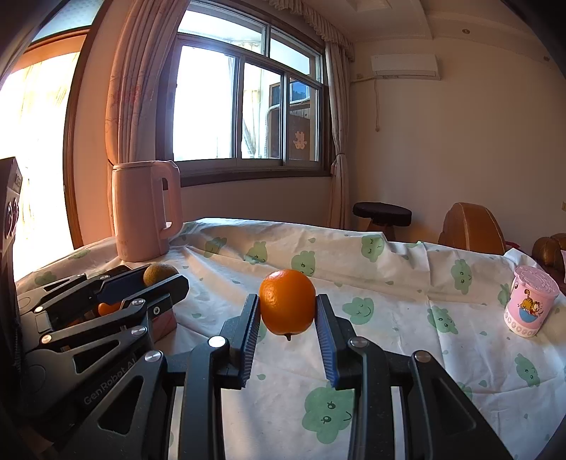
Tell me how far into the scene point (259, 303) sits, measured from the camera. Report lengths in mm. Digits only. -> 117
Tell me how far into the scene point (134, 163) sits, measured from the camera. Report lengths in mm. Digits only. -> 339
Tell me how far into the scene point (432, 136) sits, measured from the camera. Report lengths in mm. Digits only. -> 1684
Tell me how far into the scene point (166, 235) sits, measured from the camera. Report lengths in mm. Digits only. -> 422
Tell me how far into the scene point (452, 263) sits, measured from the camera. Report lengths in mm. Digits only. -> 292
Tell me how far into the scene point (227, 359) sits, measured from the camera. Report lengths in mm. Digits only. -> 72
